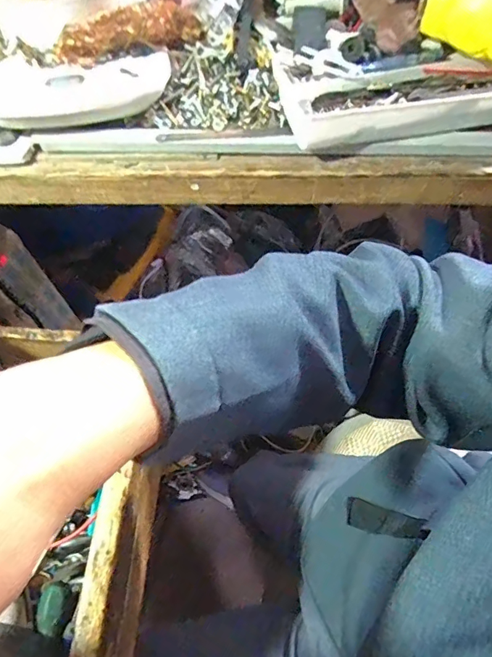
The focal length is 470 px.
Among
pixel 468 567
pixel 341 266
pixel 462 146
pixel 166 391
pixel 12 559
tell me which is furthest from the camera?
pixel 462 146

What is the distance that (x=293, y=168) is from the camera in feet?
1.28

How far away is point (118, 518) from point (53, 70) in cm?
36.0

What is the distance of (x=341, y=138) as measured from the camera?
374mm

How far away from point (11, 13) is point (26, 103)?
0.279ft

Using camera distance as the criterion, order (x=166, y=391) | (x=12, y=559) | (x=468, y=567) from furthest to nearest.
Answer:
1. (x=468, y=567)
2. (x=166, y=391)
3. (x=12, y=559)

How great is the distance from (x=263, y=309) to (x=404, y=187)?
23.4 cm

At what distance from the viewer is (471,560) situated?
201 millimetres

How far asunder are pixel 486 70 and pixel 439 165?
0.09m

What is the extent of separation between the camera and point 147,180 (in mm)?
400

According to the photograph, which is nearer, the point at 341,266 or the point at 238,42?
the point at 341,266

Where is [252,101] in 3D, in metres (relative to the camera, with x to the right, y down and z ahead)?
(0.005, -0.185, 0.407)

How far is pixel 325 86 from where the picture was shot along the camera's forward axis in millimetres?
387

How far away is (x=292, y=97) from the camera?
39.6 cm

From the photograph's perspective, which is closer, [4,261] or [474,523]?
[474,523]

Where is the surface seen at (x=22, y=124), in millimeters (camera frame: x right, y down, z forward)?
(-178, -160, 391)

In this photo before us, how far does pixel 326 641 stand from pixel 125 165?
0.49 meters

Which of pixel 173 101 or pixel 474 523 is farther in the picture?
pixel 173 101

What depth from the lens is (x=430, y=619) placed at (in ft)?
0.68

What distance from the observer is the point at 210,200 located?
0.41 meters

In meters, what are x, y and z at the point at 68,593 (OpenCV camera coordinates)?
(-0.157, 0.233, 0.391)

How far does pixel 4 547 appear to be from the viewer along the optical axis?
0.420 feet

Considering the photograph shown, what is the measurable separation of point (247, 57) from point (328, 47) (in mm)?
66
